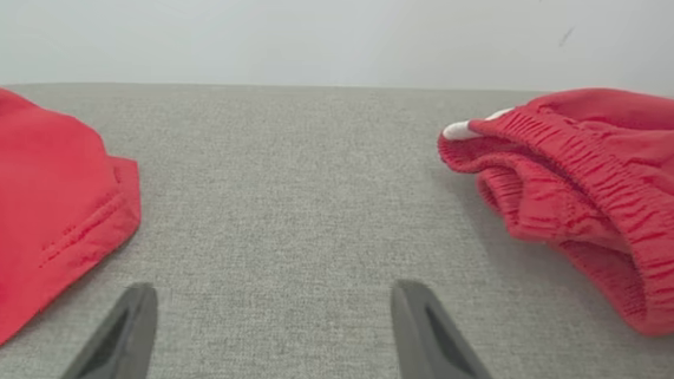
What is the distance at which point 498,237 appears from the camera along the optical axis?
10.38 inches

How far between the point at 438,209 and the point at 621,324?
9.3 centimetres

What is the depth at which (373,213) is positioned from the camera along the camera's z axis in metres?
0.276

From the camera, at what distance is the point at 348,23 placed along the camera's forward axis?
608mm

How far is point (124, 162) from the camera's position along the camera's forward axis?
29.4 cm

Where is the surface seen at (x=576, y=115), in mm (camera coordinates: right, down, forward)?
(108, -32, 281)

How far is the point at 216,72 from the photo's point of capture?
0.623 m

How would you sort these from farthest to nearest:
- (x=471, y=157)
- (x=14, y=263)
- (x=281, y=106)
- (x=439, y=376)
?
(x=281, y=106) → (x=471, y=157) → (x=14, y=263) → (x=439, y=376)

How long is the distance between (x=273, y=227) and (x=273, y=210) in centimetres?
1.4

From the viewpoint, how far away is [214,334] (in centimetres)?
20.7

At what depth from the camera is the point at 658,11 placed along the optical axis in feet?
2.016

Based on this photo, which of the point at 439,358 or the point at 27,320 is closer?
the point at 439,358

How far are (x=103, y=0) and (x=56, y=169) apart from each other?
393 millimetres

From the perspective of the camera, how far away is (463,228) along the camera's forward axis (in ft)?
0.883

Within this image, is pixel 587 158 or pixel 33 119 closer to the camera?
pixel 587 158

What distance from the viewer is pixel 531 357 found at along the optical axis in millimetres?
208

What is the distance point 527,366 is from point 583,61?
505mm

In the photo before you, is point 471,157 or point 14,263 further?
point 471,157

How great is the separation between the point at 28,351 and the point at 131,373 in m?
0.141

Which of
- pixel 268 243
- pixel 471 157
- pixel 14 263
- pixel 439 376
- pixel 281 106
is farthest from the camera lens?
pixel 281 106

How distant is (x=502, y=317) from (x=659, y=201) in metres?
0.067

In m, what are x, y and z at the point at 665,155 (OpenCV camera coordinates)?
(0.125, -0.012, 0.237)

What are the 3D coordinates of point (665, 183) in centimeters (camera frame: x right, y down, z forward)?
(12.2, -0.1, 22.9)
